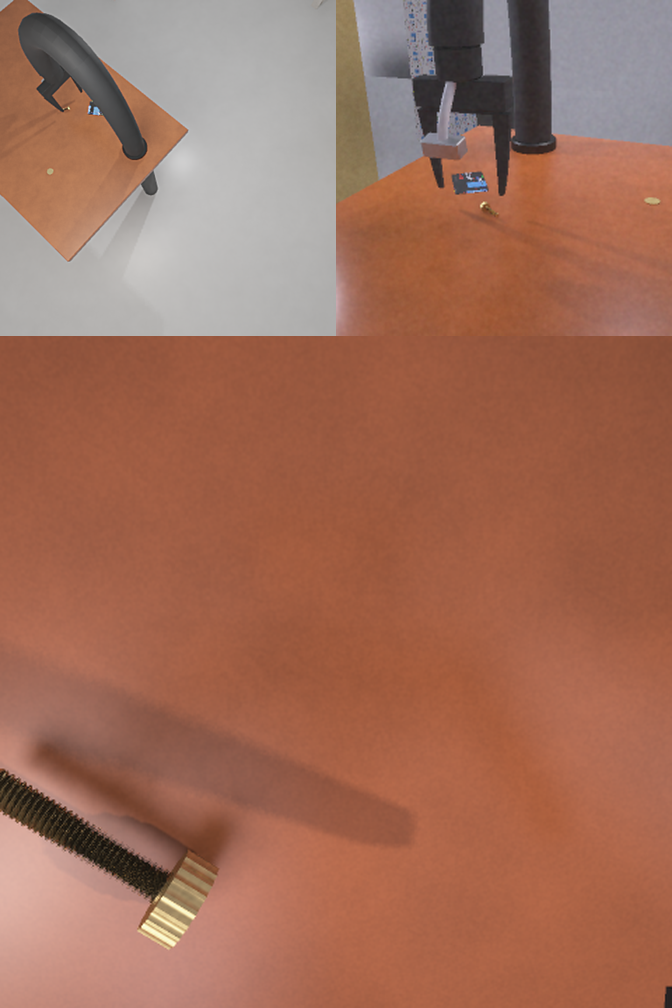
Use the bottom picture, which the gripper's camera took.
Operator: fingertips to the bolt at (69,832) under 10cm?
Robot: Yep
